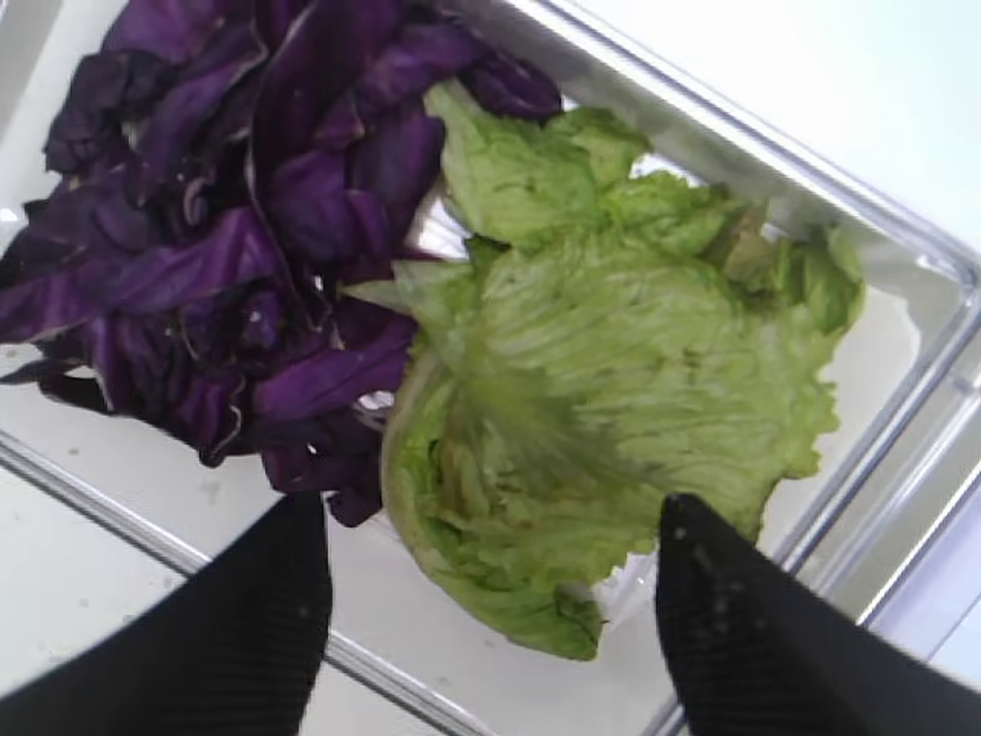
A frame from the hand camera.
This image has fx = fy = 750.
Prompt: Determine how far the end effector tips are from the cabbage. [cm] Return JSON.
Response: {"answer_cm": 10.2}

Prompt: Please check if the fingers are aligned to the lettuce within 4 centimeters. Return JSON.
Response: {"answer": true}

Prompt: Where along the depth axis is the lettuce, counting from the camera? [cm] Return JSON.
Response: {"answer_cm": 15.3}

